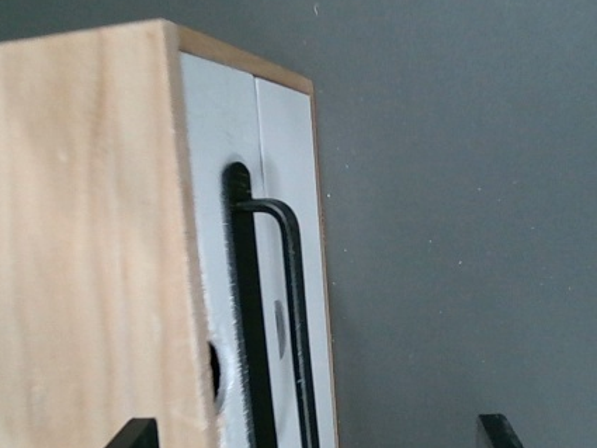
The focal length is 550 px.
Query: What's the camera depth reading for the surface at (245, 84)?
Result: 32.7 centimeters
Query: Looking at this photo, what's the depth of the surface at (226, 396)?
Result: 28.6 centimeters
Query: hey which is further back, the surface at (389, 437) or the surface at (107, 89)
Result: the surface at (389, 437)
Query: Is the surface at (311, 177) nearer than 70 centimeters to the camera or not?
Result: yes
Query: How far into the scene is the surface at (363, 181), counting from the camera?
Result: 44.3 centimeters
Query: Checking: how far is the surface at (177, 327) from my camera right now?
Result: 26.6 centimeters
Query: Find the real distance, not the image one, between the surface at (245, 84) and the surface at (363, 181).
Result: 15.0 centimeters
